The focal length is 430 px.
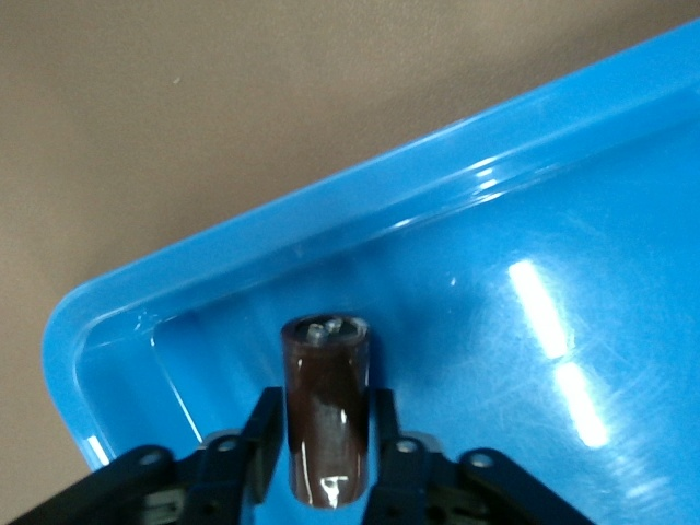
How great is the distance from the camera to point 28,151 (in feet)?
0.526

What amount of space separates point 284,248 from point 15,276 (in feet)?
0.434

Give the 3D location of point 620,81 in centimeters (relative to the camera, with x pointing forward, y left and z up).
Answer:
(9.8, -6.2, 4.3)

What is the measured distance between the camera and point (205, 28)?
0.140m

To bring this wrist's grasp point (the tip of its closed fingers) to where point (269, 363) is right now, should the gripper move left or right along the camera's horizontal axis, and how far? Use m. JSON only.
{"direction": "left", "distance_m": 0.022}

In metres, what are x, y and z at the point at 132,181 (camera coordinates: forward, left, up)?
(0.157, 0.082, 0.032)

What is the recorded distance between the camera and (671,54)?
0.311 ft

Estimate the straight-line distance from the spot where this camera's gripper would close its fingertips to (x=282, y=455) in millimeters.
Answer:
24

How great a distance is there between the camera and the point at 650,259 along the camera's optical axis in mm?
134

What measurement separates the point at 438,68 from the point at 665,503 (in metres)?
0.174

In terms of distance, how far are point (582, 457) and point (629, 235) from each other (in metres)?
0.083

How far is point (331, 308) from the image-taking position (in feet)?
0.504

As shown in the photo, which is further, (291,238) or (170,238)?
(170,238)

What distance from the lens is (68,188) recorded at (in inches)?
6.36

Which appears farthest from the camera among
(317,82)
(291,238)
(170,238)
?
(170,238)

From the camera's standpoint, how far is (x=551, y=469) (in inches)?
6.18

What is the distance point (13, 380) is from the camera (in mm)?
187

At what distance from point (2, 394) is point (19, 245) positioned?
0.236 ft

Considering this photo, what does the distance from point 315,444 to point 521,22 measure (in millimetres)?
145

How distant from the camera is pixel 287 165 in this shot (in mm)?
147

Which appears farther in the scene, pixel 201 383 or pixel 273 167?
pixel 201 383

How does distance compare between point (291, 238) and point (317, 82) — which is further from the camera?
point (317, 82)

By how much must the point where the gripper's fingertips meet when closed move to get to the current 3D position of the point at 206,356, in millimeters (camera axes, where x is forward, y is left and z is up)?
(2, 48, 27)

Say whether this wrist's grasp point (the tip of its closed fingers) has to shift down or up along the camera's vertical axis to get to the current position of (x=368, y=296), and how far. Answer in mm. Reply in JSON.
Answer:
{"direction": "up", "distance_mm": 52}

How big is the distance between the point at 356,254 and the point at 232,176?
2.05 inches

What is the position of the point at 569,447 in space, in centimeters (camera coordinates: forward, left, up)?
(15.4, -7.9, -6.6)

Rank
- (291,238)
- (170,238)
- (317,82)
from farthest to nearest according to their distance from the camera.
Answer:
(170,238) > (317,82) > (291,238)
